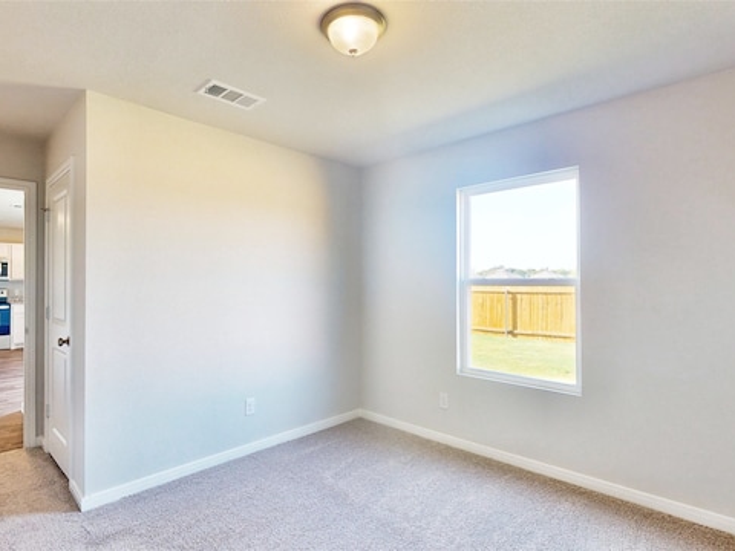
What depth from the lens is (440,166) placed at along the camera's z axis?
12.0 feet

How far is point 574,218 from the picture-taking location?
300 cm

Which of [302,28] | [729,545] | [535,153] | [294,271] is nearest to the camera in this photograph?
[302,28]

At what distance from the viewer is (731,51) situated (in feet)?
7.37

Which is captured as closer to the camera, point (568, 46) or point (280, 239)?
point (568, 46)

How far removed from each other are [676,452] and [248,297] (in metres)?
2.94

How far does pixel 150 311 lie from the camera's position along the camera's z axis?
2.72 m

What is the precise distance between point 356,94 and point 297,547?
8.41ft

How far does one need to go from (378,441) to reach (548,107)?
9.25ft

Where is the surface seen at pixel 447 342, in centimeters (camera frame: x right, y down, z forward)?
(66, 55, 360)

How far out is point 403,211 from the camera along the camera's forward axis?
3929 millimetres

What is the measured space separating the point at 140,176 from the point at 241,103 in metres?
0.81

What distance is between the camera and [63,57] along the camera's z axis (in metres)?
2.07

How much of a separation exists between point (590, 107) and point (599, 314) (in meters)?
1.34

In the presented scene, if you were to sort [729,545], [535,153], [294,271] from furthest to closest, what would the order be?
[294,271] > [535,153] > [729,545]

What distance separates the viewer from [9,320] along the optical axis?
7.86 meters

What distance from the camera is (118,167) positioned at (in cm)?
257

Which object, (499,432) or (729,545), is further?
(499,432)

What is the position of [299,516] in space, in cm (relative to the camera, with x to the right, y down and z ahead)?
(-40, 138, 242)

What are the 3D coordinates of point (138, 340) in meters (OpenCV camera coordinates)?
(-1.48, 0.42, 2.66)

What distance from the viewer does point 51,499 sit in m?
2.49

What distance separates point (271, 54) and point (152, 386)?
7.08ft
